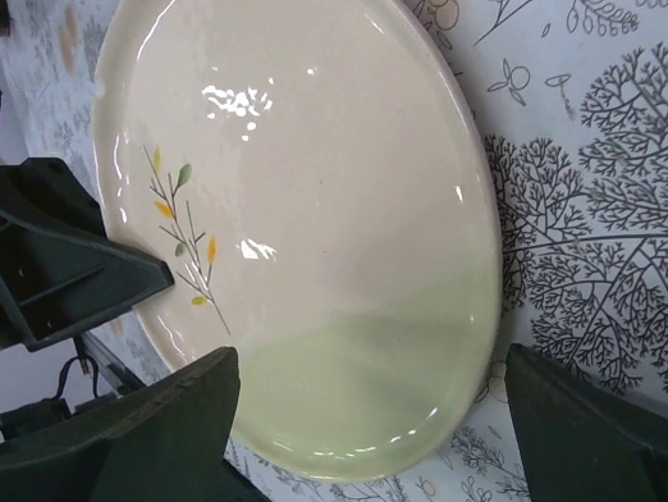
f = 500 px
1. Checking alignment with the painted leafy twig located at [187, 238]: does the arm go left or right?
The painted leafy twig located at [187, 238] lies to the gripper's left.
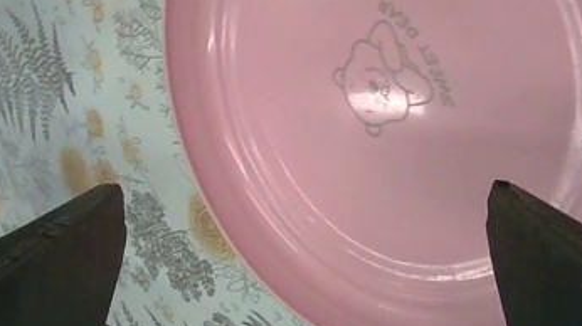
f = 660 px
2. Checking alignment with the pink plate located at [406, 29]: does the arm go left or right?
The pink plate located at [406, 29] lies to the gripper's right.
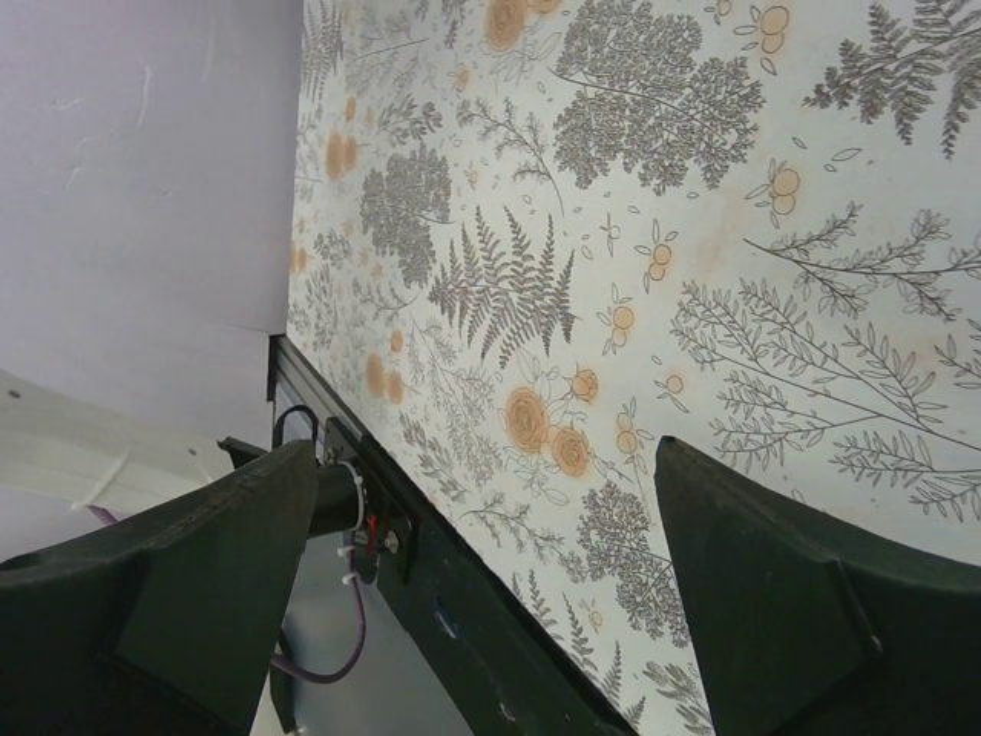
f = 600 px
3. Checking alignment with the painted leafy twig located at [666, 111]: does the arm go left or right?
The painted leafy twig located at [666, 111] lies to the gripper's right.
